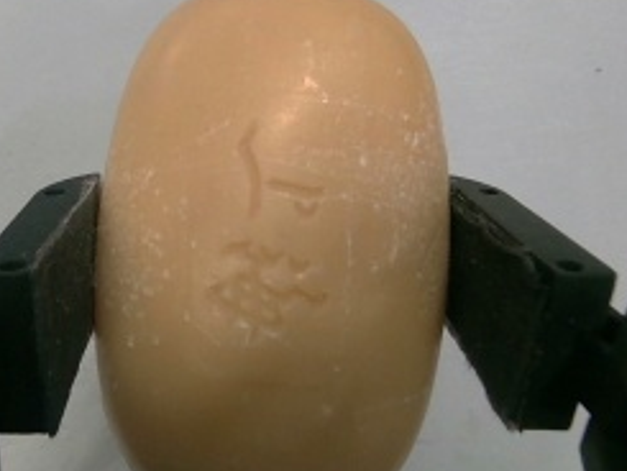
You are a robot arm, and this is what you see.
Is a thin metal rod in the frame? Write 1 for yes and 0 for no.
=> 0
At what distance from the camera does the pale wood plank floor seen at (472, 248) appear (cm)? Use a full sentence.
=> There isn't a pale wood plank floor in this view.
Give a pixel on the soap, and its distance along the optical axis in cm.
=> (272, 247), 7.9 centimeters
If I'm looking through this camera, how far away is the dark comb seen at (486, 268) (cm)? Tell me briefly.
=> No dark comb in view, so I can't say.
